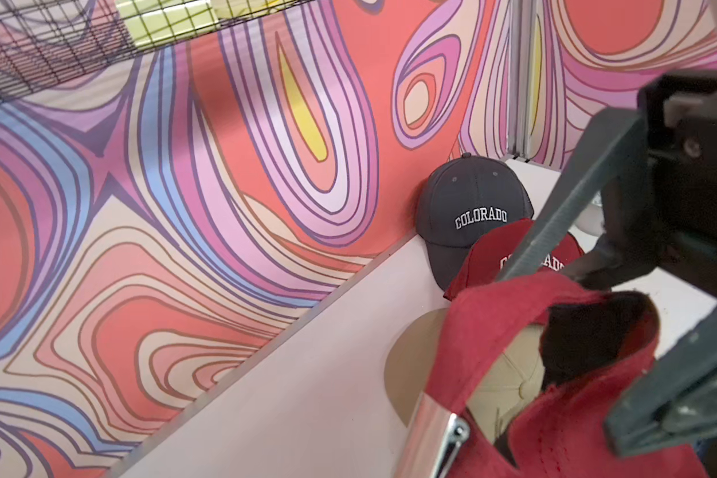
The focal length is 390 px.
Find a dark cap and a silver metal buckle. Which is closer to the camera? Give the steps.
Dark cap: at (471, 195), depth ≈ 57.8 cm
Silver metal buckle: at (437, 436), depth ≈ 8.4 cm
Depths: 8.4 < 57.8
Closer to the camera: silver metal buckle
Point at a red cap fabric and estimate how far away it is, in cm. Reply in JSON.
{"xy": [498, 243], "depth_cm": 49.5}
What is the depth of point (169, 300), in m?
0.466
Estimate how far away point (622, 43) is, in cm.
62.6
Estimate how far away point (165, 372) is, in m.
0.493
